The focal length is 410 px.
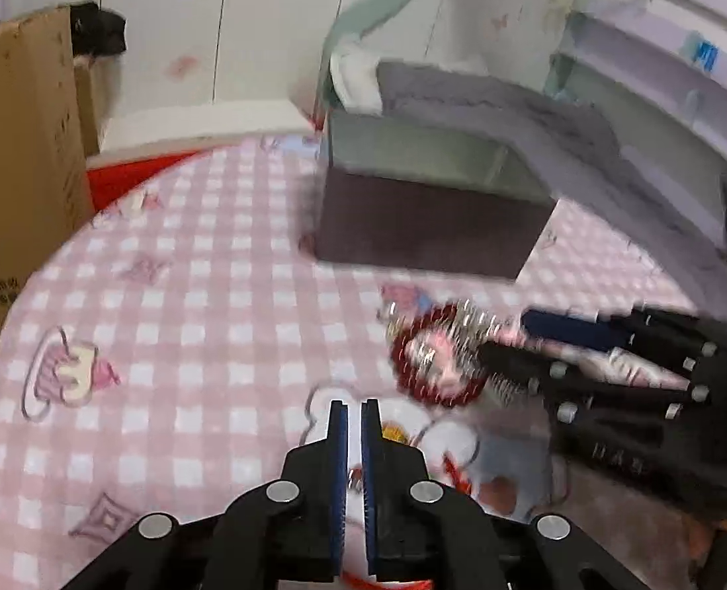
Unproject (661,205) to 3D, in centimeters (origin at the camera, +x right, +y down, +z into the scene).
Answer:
(96.6, -30.0, 104.9)

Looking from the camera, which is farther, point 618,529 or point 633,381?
point 633,381

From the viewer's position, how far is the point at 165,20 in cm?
94.0

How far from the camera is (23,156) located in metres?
0.483

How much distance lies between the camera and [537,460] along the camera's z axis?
0.576 ft

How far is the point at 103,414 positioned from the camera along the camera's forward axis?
0.483 ft

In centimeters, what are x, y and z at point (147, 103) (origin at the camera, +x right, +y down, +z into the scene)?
(-70.6, -64.0, 110.8)

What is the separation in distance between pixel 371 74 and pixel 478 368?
1.263 m

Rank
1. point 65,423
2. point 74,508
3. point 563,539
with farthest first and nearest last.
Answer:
1. point 65,423
2. point 74,508
3. point 563,539

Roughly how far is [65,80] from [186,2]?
572mm

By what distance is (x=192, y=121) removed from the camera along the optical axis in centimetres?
107.5

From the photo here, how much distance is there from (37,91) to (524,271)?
72.7 centimetres

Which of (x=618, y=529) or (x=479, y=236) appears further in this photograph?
(x=479, y=236)

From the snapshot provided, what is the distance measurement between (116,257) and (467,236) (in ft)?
0.695

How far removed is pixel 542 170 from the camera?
973 millimetres

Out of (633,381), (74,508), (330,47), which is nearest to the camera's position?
(74,508)

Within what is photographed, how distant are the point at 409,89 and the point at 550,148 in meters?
0.466

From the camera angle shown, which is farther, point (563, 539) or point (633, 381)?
point (633, 381)

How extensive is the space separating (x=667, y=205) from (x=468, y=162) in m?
1.319

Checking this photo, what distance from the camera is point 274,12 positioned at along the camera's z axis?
1.075 m

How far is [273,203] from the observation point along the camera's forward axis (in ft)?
0.920

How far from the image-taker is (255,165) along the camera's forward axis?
1.030 feet

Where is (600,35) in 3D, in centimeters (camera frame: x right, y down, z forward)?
(107.9, -118.6, 134.3)
